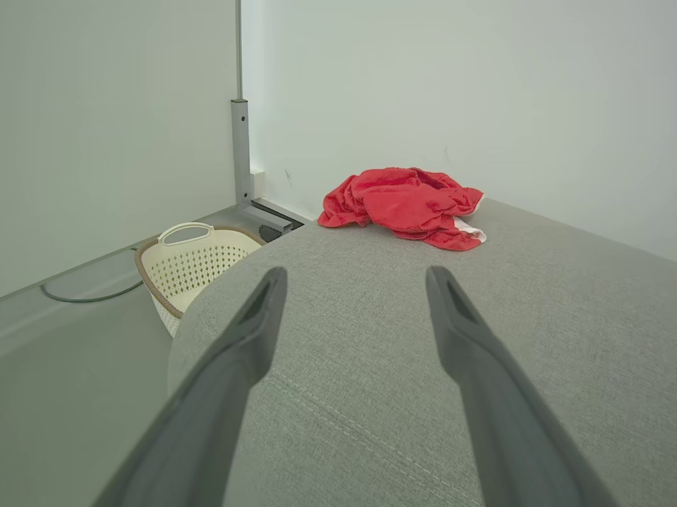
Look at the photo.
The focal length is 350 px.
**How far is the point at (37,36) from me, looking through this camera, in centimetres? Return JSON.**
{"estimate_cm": 57.0}

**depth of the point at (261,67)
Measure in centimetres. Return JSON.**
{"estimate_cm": 96.1}

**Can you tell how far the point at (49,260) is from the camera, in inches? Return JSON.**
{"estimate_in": 27.6}

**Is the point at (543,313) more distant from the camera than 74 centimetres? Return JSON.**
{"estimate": false}

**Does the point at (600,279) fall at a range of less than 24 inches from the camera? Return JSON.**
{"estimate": true}

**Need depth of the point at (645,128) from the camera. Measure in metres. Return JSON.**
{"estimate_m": 0.550}

